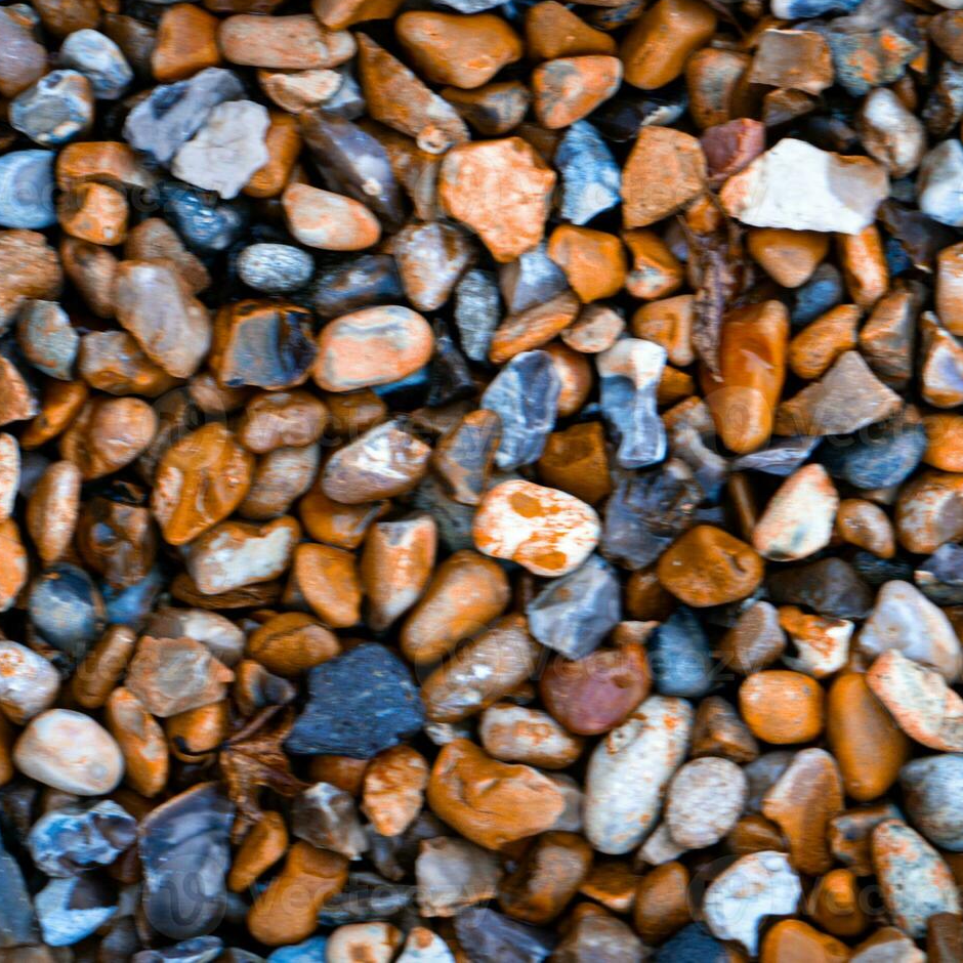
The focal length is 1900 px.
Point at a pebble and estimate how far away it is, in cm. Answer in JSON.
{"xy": [635, 775], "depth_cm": 36.6}
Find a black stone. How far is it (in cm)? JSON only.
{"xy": [187, 860], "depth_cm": 36.0}
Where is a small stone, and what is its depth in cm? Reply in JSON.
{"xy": [806, 190], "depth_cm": 37.3}
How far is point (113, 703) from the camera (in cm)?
36.4
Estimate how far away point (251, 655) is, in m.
0.37
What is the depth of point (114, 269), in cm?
37.3
